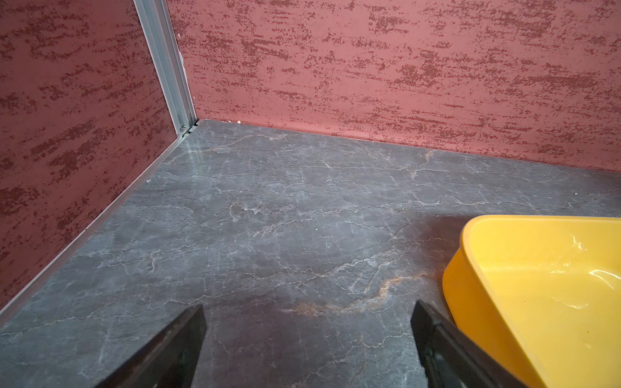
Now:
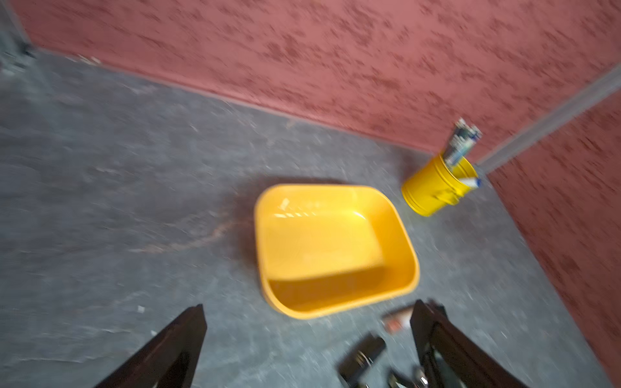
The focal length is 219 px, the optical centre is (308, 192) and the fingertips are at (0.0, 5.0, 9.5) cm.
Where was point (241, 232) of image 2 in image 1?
[418, 293]
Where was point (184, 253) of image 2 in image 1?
[347, 320]
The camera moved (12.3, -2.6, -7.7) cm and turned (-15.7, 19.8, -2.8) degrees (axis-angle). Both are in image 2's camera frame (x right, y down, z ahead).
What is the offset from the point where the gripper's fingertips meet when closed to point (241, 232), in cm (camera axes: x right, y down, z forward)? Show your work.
Match in image 1: (418, 293)
Lens distortion: small
Corrected for the turn = (418, 293) rotated by (15.7, -19.8, 2.8) degrees = (327, 223)
Disparity in x = 327 − 241 = 86 px
Pixels from centre = 327 − 308 = 19 px
Depth = (focal length × move right − pixels from centre × move ahead) ÷ disparity = (219 × 12.3 − 19 × (-7.7)) ÷ 86 = (2693.7 − (-146.3)) ÷ 86 = 2840 ÷ 86 = 33.0 cm
Right of the camera ≈ -10.1 cm
Down from the camera ≈ 5.7 cm
From the fingertips = (right, down, depth) − fingertips = (-10.1, 5.7, 33.0) − (0.0, 5.0, 9.5) = (-10.1, 0.7, 23.5) cm
Is that point where the fingertips would close? no
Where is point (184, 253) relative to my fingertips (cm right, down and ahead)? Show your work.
Match in image 1: (347, 320)
Lens distortion: small
Corrected for the turn = (347, 320) rotated by (15.7, -19.8, 2.8) degrees = (266, 249)
Disparity in x = 266 − 184 = 82 px
Pixels from centre = 266 − 308 = -42 px
Depth = (focal length × move right − pixels from centre × move ahead) ÷ disparity = (219 × 12.3 − (-42) × (-7.7)) ÷ 82 = (2693.7 − 323.4) ÷ 82 = 2370.3 ÷ 82 = 28.9 cm
Right of the camera ≈ -16.4 cm
Down from the camera ≈ 7.5 cm
From the fingertips = (right, down, depth) − fingertips = (-16.4, 7.5, 28.9) − (0.0, 5.0, 9.5) = (-16.4, 2.5, 19.4) cm
Is that point where the fingertips would close? no
